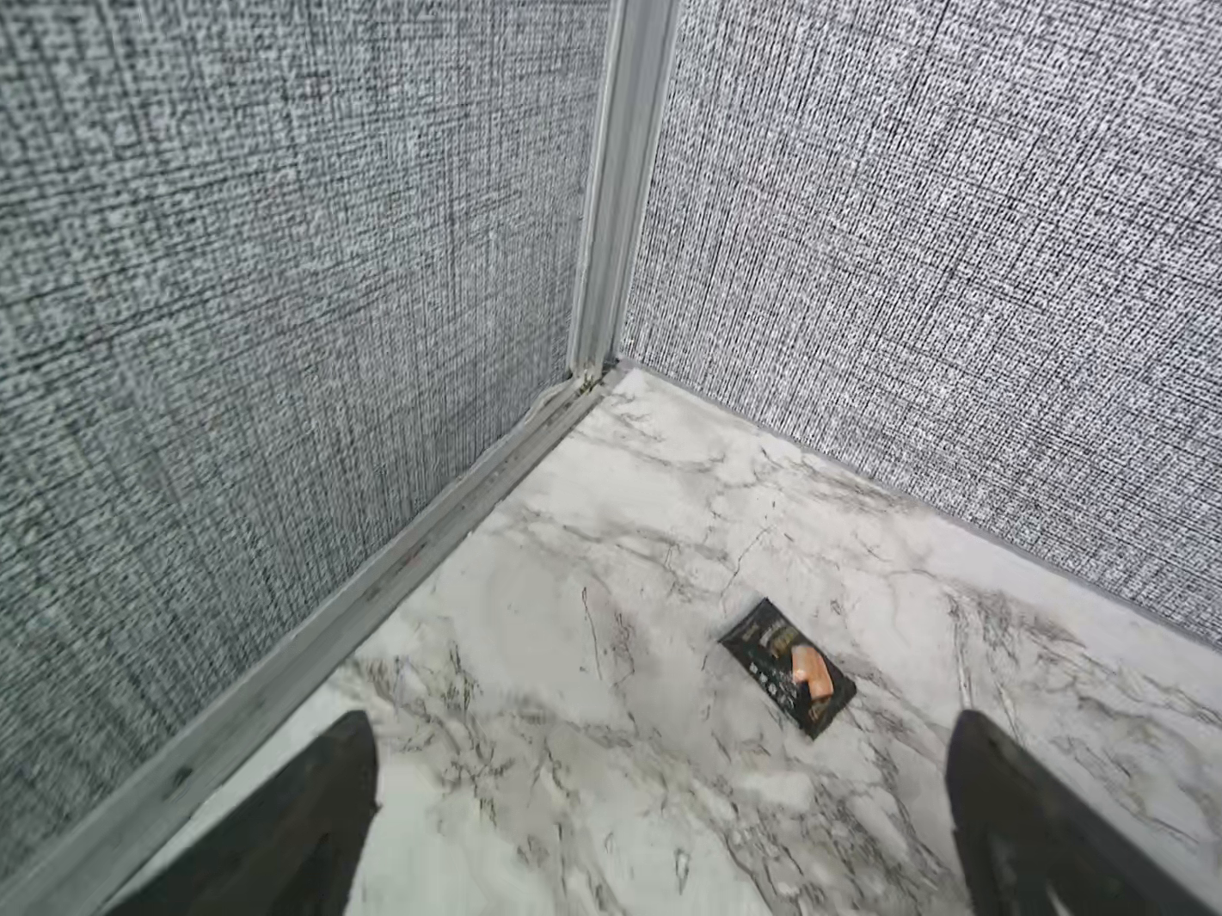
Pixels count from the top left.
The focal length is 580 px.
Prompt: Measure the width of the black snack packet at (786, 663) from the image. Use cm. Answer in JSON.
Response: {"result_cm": 3.9}

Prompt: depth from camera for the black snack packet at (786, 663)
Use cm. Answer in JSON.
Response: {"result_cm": 35.0}

